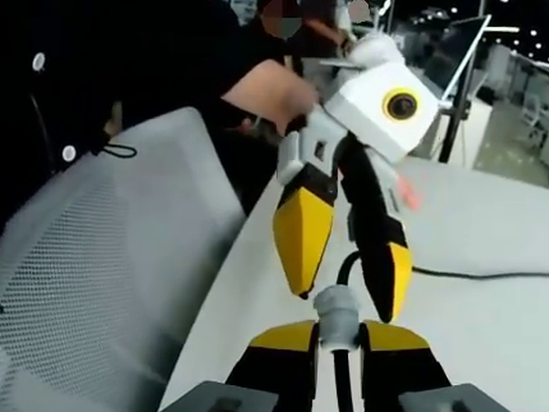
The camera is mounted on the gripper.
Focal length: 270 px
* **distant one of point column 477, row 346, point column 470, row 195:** Point column 470, row 195
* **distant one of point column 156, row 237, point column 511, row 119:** Point column 511, row 119
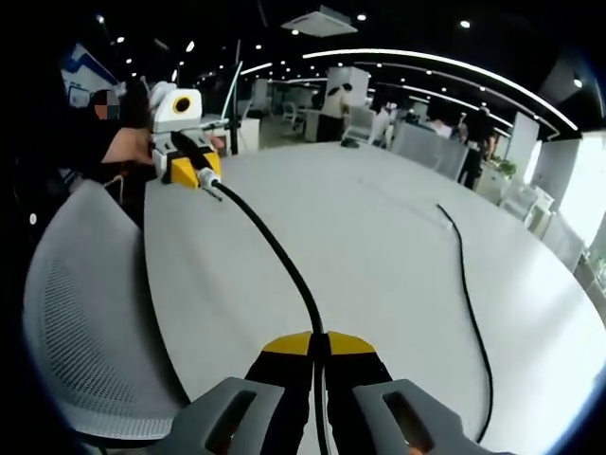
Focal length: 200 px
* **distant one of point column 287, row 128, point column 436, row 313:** Point column 287, row 128
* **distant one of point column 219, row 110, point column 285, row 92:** Point column 285, row 92
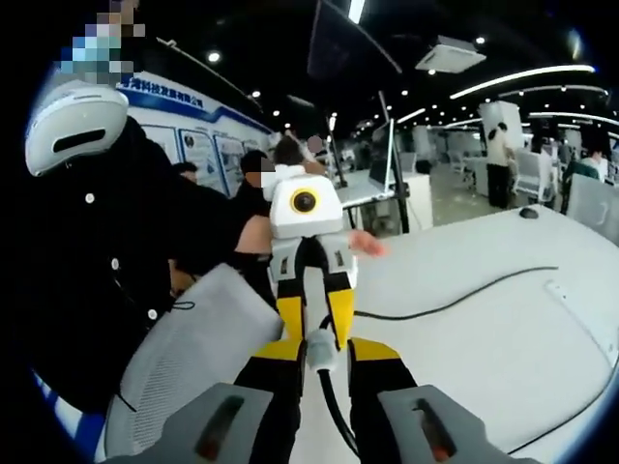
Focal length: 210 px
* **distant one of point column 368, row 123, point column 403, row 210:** Point column 368, row 123
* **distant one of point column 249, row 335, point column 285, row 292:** Point column 249, row 335
